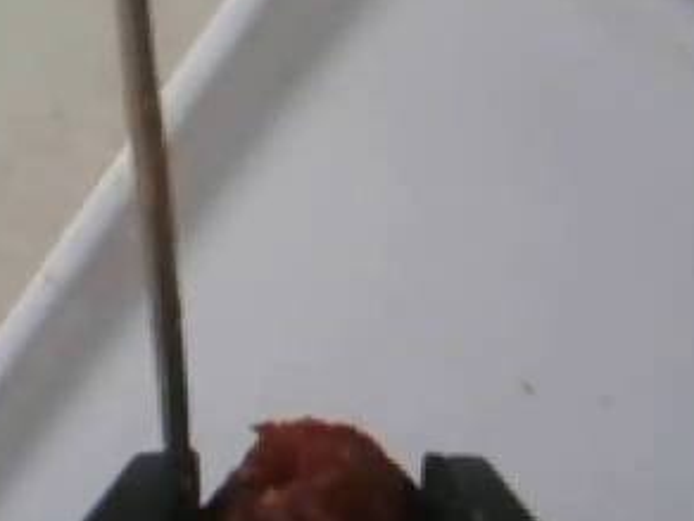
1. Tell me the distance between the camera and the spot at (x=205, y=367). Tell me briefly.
Around 241 mm.
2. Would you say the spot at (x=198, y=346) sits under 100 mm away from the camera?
Nope.
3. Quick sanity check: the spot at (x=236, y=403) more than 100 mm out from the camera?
Yep.
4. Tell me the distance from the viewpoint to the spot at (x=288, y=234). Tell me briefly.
229 mm, roughly.
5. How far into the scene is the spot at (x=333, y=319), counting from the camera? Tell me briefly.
Approximately 233 mm.
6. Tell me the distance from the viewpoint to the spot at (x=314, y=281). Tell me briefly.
Roughly 231 mm.
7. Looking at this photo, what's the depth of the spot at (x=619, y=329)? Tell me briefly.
Looks like 224 mm.
